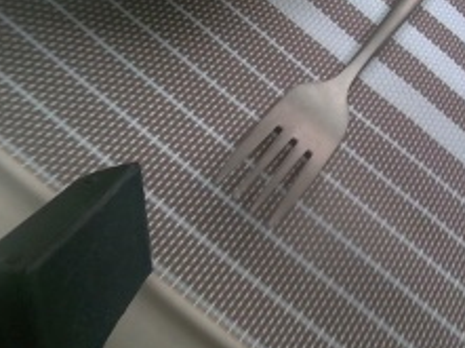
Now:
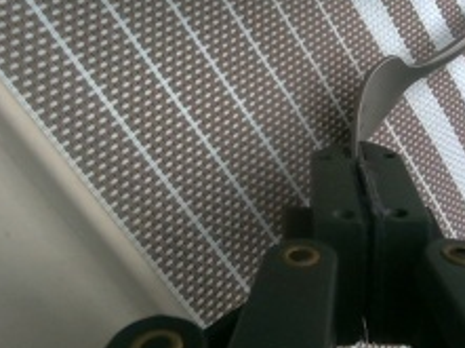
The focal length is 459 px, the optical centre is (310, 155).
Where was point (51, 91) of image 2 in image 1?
[48, 152]
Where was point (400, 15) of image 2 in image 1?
[340, 13]
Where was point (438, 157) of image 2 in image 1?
[414, 124]
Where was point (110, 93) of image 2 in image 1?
[93, 143]
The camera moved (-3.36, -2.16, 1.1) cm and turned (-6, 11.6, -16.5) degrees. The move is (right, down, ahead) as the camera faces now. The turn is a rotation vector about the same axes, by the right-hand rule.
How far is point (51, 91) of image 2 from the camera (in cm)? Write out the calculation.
In image 1: (48, 152)
Lens distortion: small
Corrected for the turn = (48, 152) rotated by (6, -11.6, 16.5) degrees = (-76, -2)
Shift in x = -76 − 51 = -127 px
Pixels from centre = -76 − 310 = -386 px
Depth = (focal length × move right − pixels from centre × move ahead) / shift = (459 × (-3.36) − (-386) × 1.1) / (-127) = (-1542.24 − (-424.6)) / (-127) = -1117.64 / (-127) = 8.8 cm
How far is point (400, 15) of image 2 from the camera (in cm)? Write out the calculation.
In image 1: (340, 13)
Lens distortion: small
Corrected for the turn = (340, 13) rotated by (6, -11.6, 16.5) degrees = (295, -39)
Shift in x = 295 − 400 = -105 px
Pixels from centre = 295 − 310 = -15 px
Depth = (focal length × move right − pixels from centre × move ahead) / shift = (459 × (-3.36) − (-15) × 1.1) / (-105) = (-1542.24 − (-16.5)) / (-105) = -1525.74 / (-105) = 14.5 cm
